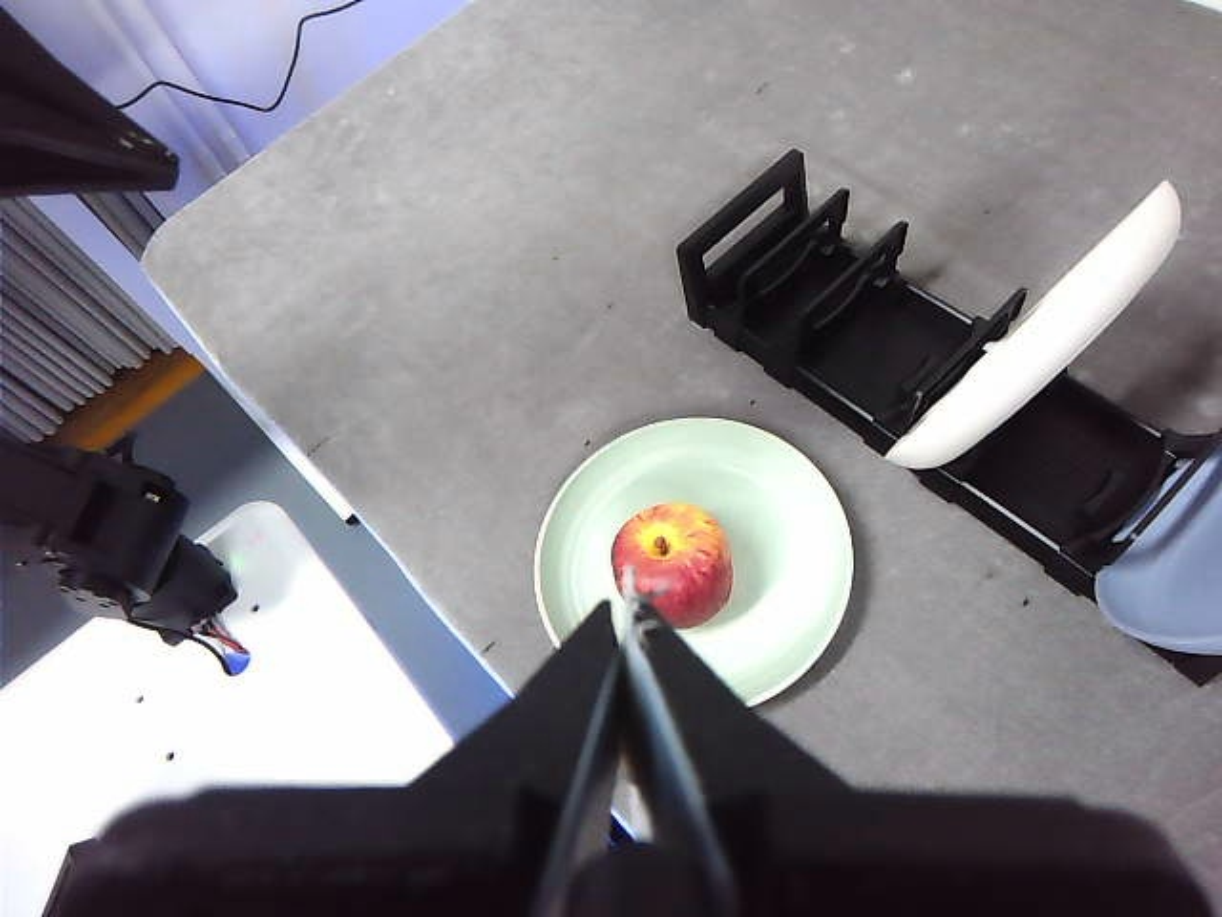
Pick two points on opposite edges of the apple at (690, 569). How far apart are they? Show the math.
True span ≈ 7.4 cm
Edges: (623, 527), (728, 593)
Span in the image = √((728 − 623)² + (593 − 527)²) = 124 px
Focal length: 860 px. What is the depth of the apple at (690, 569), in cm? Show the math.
Depth = focal length × true span ÷ span in the image = 860 × 7.4 ÷ 124 = 51.3 cm
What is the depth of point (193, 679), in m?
0.58
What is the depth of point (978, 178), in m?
0.68
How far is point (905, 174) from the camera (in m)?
0.69
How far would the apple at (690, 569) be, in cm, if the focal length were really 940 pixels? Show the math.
Depth = focal length × true span ÷ span in the image = 940 × 7.4 ÷ 124 = 56.1 cm
